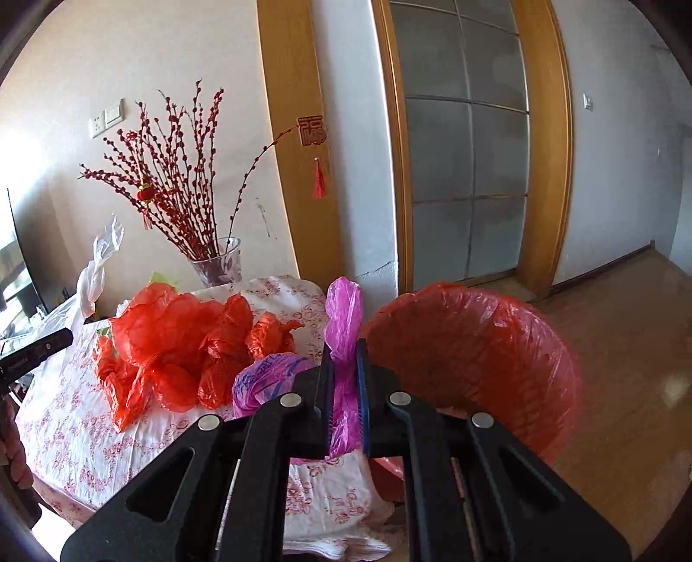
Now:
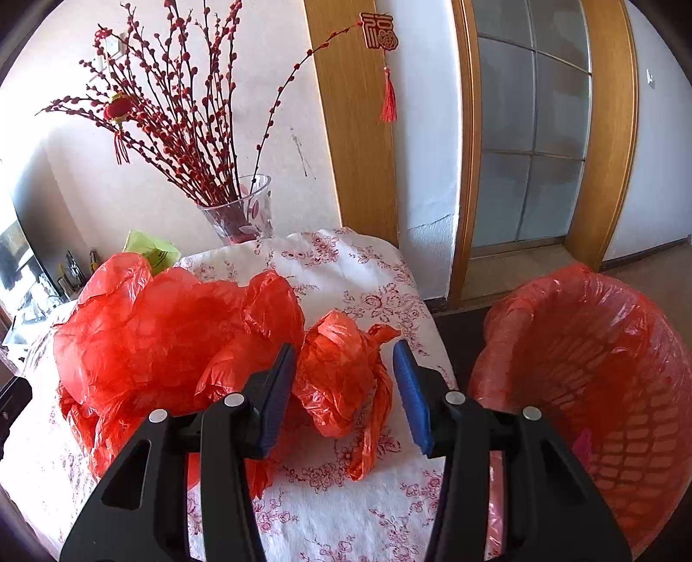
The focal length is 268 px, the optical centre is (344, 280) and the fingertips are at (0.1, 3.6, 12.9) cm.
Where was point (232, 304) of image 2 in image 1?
[218, 311]
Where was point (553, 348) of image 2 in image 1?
[437, 348]
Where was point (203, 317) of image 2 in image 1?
[202, 319]
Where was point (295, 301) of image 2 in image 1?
[250, 311]
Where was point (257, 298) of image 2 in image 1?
[231, 306]
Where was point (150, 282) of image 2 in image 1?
[174, 299]
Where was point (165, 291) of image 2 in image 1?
[182, 305]
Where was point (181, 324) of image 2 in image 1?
[190, 322]
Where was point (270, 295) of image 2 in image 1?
[237, 305]
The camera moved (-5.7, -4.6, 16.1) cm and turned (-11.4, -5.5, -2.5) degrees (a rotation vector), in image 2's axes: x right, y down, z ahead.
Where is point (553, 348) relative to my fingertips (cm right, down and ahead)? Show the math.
In image 1: (437, 348)
Lens distortion: too large to triangulate
Depth ≈ 21.1 cm
Right of the camera ≈ 22.0 cm
Down from the camera ≈ 7.2 cm
From the fingertips = (right, down, depth) − fingertips = (22.0, 7.2, 21.1) − (0.1, 3.6, 12.9) = (21.9, 3.6, 8.2) cm
Would closing now pinch that exact spot? no
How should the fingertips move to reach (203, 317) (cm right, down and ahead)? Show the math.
In image 1: (202, 319)
Lens distortion: large, but it has little effect on this depth
With the camera's turn undone = (202, 319) rotated by (11.4, 5.5, 2.5) degrees = (234, 259)
Disparity in y = 259 − 317 = -58 px
Pixels from centre = 259 − 280 = -21 px
Depth = (focal length × move down − pixels from centre × move ahead) / disparity = (268 × (-4.6) − (-21) × 16.1) / (-58) = (-1232.8 − (-338.1)) / (-58) = -894.7 / (-58) = 15.4 cm
Right of the camera ≈ -9.1 cm
Down from the camera ≈ 2.3 cm
From the fingertips = (right, down, depth) − fingertips = (-9.1, 2.3, 15.4) − (0.1, 3.6, 12.9) = (-9.2, -1.3, 2.5) cm
Would closing now pinch that exact spot? no
